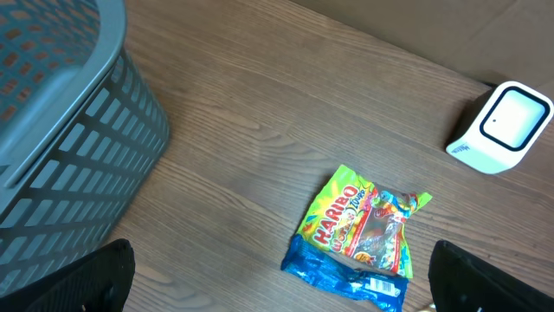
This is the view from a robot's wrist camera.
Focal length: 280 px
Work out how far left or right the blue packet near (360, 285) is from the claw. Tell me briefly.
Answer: For the blue packet near (360, 285): 11.9 centimeters to the right.
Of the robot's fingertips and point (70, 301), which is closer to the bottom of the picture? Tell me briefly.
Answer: Point (70, 301) is nearer the bottom of the picture than the robot's fingertips.
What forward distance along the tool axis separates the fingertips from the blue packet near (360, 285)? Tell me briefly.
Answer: 20.8 centimeters more.
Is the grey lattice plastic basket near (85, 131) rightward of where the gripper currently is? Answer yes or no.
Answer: no
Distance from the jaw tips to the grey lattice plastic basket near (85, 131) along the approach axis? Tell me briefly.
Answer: Something like 15.5 centimeters.
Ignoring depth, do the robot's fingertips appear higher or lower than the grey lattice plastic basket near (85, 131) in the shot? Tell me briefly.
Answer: In the shot, the robot's fingertips appear lower than the grey lattice plastic basket near (85, 131).
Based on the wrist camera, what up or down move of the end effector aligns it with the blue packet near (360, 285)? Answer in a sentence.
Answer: Shift 26.9 centimeters down to line up.
